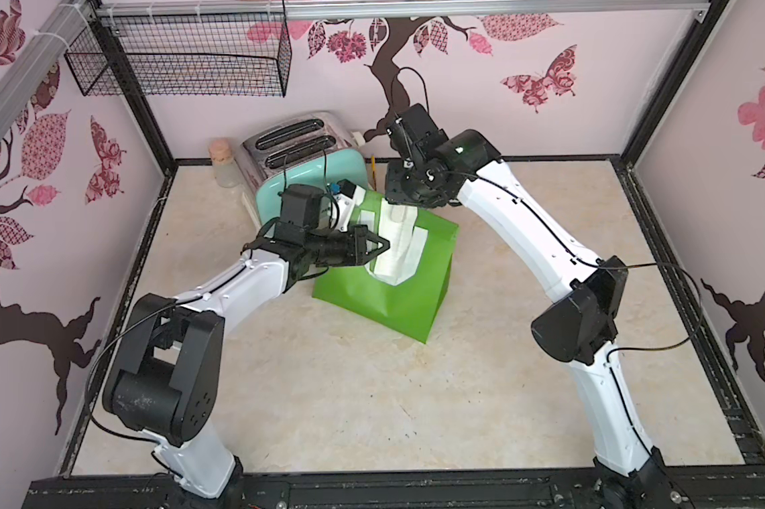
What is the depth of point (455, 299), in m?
1.00
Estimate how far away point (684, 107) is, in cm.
109.3
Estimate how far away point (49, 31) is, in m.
0.81
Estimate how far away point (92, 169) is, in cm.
97.2
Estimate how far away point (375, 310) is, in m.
0.90
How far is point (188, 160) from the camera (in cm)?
127.1
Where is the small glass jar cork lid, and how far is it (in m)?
(222, 150), 1.105 m
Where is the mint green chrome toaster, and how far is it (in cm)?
(317, 148), 100.4 cm
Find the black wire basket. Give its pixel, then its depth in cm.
(111, 55), 97.8 cm
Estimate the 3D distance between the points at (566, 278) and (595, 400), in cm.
19.1
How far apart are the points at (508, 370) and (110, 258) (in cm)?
83.4
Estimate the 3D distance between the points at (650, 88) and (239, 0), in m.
0.94
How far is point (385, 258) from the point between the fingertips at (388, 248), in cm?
1.9
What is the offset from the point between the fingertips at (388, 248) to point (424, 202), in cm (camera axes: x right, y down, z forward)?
5.6, -8.2, -9.3
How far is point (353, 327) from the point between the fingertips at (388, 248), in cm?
18.1
